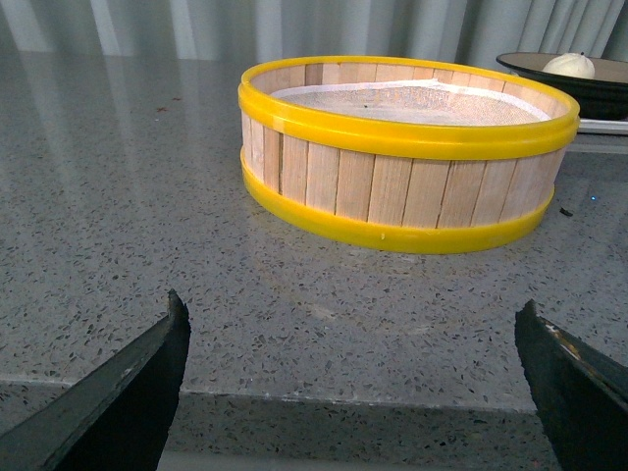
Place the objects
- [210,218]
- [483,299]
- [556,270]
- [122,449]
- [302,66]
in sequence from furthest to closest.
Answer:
1. [302,66]
2. [210,218]
3. [556,270]
4. [483,299]
5. [122,449]

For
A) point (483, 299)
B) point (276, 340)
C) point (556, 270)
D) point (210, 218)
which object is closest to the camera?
point (276, 340)

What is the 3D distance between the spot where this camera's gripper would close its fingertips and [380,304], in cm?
7.8

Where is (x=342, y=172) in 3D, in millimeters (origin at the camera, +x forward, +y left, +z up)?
(198, -15, 35)

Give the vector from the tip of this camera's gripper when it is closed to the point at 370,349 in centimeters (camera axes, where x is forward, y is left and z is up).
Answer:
(5.3, -1.3, -2.1)

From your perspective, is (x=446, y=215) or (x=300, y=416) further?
(x=446, y=215)

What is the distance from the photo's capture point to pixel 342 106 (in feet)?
1.16

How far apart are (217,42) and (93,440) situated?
2.570 feet

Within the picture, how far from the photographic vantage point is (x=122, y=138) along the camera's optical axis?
349 millimetres

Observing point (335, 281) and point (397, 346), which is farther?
point (335, 281)

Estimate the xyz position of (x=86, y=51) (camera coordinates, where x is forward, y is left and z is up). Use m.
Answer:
(0.731, 0.428, 0.357)

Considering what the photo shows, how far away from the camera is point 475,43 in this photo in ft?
2.34

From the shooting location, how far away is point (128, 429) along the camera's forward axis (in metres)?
0.07

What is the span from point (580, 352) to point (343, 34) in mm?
736

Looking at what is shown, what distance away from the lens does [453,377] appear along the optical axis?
0.14m

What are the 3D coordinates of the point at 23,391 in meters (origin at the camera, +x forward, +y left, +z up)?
(0.138, 0.103, -0.053)

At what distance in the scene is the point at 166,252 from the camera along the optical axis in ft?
0.66

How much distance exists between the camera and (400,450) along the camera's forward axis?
145 millimetres

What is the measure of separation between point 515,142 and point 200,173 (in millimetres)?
209

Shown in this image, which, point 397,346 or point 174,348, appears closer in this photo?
point 174,348

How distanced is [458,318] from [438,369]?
0.03 meters

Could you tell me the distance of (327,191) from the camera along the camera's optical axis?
0.21m

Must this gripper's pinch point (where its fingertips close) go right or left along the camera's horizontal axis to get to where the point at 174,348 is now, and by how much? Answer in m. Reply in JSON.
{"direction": "left", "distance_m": 0.041}

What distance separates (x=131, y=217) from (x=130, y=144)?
134mm

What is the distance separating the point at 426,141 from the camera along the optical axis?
0.587 feet

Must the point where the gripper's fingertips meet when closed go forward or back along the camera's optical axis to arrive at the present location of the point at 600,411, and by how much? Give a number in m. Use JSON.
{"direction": "back", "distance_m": 0.028}
